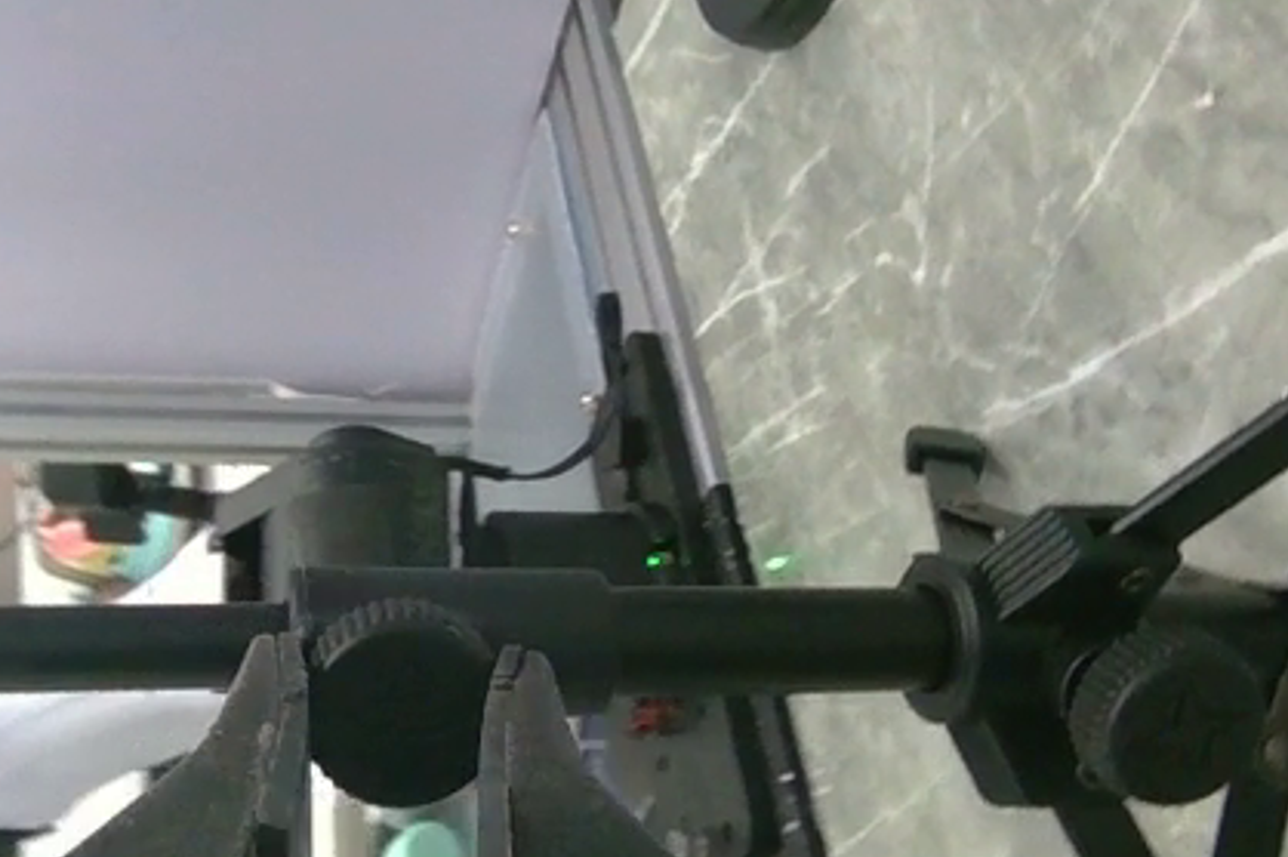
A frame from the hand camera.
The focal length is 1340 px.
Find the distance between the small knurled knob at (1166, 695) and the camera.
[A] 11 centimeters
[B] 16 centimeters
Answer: B
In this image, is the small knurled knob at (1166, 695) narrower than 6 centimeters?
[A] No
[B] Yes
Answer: B
